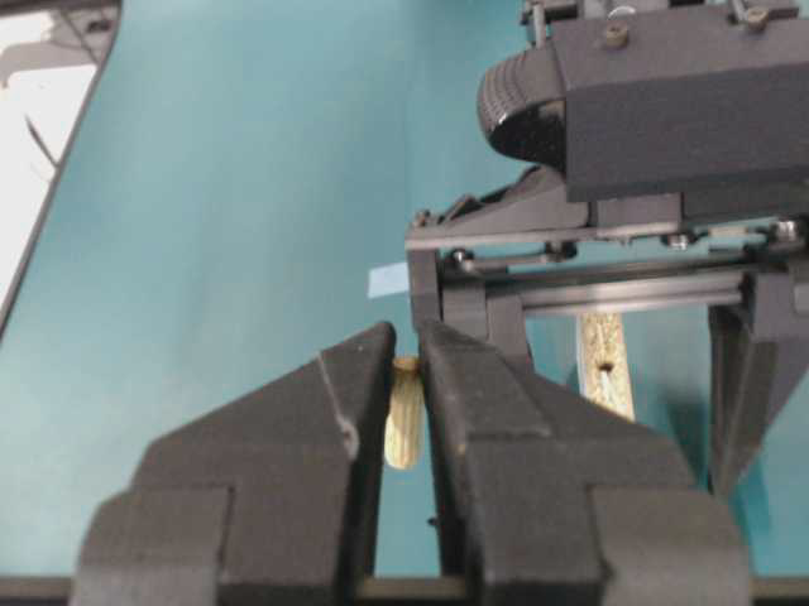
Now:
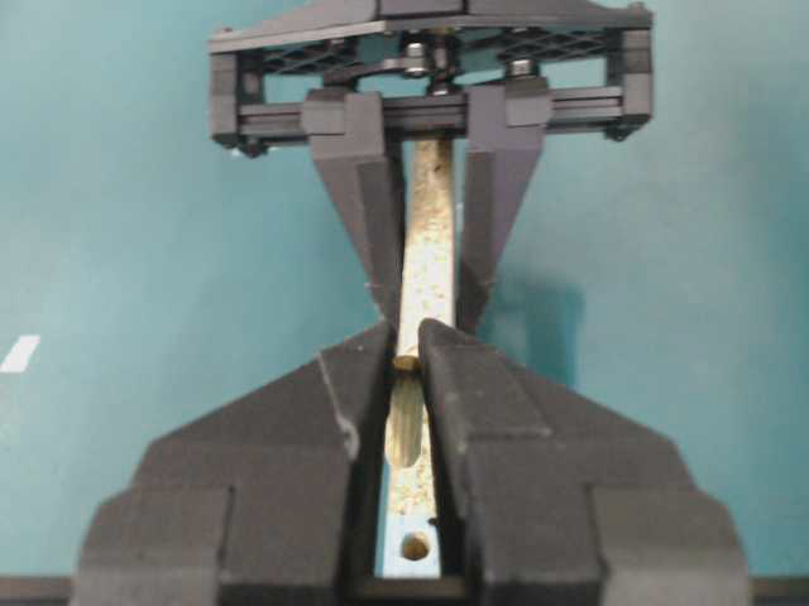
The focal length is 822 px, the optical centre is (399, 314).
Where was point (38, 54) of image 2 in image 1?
[161, 158]
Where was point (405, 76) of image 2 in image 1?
moved
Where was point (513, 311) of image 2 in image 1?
hidden
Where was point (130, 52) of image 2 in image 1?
[253, 152]
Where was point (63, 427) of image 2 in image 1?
out of view
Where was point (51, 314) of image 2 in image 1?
hidden
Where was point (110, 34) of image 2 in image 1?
[229, 130]
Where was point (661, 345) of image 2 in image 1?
out of view
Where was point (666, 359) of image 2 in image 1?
out of view
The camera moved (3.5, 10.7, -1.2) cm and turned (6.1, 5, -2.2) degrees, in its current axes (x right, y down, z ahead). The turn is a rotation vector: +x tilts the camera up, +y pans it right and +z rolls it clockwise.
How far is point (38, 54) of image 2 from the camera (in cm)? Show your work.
In image 1: (161, 158)
Lens distortion: small
Without the rotation = (161, 158) rotated by (-6.1, -5, 2.2) degrees = (90, 234)
Shift in y = 234 - 54 = 180 px
Pixels from centre = 234 - 314 = -80 px
Depth = (focal length * move down - pixels from centre * move ahead) / shift = (822 * 10.7 - (-80) * (-1.2)) / 180 = (8795.4 - 96) / 180 = 8699.4 / 180 = 48.3 cm
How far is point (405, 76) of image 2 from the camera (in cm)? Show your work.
In image 1: it moved, so can't triangulate
Depth: about 27.3 cm
